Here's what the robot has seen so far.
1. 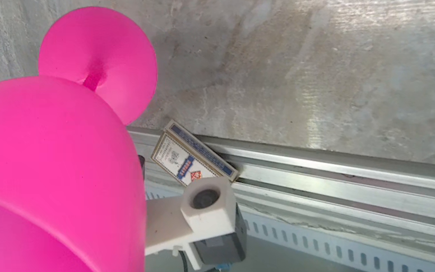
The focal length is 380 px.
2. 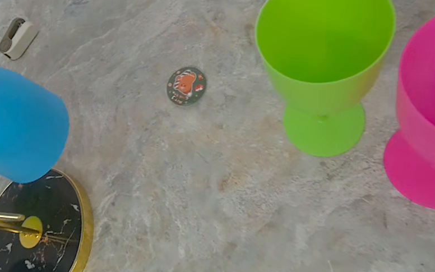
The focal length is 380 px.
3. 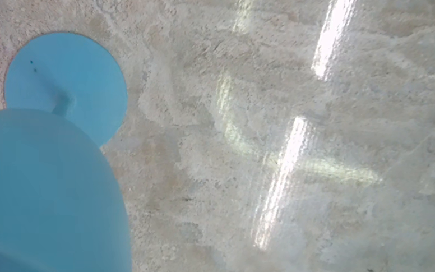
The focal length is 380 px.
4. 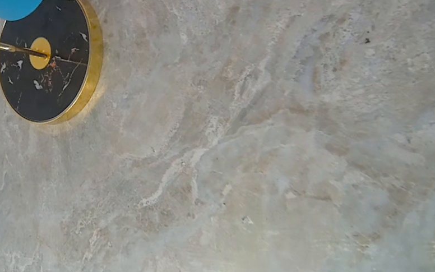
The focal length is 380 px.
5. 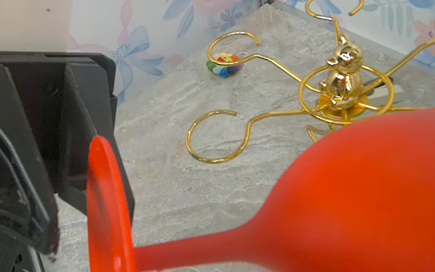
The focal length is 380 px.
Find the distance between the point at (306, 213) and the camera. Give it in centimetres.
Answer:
13.2 cm.
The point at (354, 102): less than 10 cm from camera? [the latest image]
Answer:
No.
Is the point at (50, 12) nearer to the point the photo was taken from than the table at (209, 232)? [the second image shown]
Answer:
No.
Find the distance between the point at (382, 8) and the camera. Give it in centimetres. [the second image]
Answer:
26.4 cm.
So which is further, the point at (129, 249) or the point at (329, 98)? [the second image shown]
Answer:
The point at (129, 249).
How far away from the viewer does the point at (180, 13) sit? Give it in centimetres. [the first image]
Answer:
32.6 cm.
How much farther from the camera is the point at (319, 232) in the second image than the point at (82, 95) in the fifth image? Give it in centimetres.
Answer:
23.5 cm.
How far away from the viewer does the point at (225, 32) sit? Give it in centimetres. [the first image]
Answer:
31.8 cm.
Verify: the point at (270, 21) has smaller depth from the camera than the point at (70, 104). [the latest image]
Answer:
No.
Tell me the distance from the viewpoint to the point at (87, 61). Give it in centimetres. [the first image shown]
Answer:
21.2 cm.
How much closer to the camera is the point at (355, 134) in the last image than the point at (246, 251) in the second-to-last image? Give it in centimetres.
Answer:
20.6 cm.
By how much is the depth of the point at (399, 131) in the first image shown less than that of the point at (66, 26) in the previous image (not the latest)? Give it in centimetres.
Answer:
7.7 cm.
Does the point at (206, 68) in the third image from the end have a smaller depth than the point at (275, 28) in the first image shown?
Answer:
Yes.
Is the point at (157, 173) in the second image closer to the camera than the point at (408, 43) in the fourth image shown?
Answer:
No.
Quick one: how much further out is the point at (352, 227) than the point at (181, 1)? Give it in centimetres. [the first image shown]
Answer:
7.7 cm.
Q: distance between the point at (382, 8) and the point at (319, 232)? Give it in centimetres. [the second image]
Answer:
20.3 cm.
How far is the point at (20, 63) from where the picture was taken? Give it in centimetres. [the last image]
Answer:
15.2 cm.
